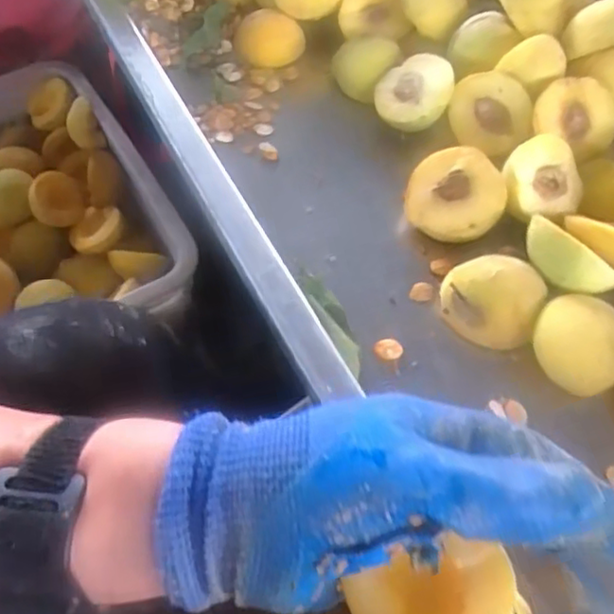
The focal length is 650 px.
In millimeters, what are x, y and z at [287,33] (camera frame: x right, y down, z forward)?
(-17, -229, 518)

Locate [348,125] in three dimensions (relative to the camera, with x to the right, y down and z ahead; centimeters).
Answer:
(3.3, -14.3, 49.5)

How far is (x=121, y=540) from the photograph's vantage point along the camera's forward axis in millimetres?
237

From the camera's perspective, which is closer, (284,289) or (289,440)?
(289,440)

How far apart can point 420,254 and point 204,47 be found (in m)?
0.257

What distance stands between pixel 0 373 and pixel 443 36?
40.9cm

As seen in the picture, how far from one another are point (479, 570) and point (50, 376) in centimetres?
19.4

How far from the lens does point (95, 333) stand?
317 mm

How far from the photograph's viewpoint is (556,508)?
21.5 centimetres

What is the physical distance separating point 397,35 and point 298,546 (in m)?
0.437

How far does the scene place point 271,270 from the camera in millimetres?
353

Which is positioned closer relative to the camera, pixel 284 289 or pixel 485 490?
pixel 485 490

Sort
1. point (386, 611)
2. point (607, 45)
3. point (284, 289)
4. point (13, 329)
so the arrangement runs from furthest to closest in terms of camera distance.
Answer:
point (607, 45)
point (284, 289)
point (13, 329)
point (386, 611)

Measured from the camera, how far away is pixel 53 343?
305 millimetres

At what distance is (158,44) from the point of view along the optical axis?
1.651ft

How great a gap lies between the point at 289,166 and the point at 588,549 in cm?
30.7

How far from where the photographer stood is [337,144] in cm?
48.1

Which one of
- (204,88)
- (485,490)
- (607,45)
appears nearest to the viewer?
(485,490)

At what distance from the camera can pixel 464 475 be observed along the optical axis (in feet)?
0.711

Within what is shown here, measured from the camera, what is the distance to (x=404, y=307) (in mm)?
413

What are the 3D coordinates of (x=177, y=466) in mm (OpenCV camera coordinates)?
(-45, 54, 227)

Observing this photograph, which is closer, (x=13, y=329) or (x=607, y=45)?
(x=13, y=329)

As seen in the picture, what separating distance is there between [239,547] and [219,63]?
0.403 metres
